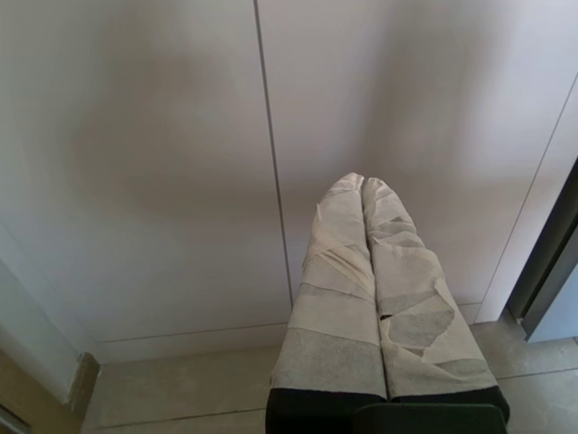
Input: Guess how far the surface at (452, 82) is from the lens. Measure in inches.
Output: 24.2 inches.
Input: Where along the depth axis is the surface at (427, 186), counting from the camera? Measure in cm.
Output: It's 75.8 centimetres away.
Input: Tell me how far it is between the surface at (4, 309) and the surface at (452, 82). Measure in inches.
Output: ~31.9 inches
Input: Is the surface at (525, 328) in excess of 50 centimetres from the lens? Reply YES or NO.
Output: YES
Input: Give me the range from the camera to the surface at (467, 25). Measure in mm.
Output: The depth is 556 millimetres.
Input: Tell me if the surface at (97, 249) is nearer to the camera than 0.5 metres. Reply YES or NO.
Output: NO
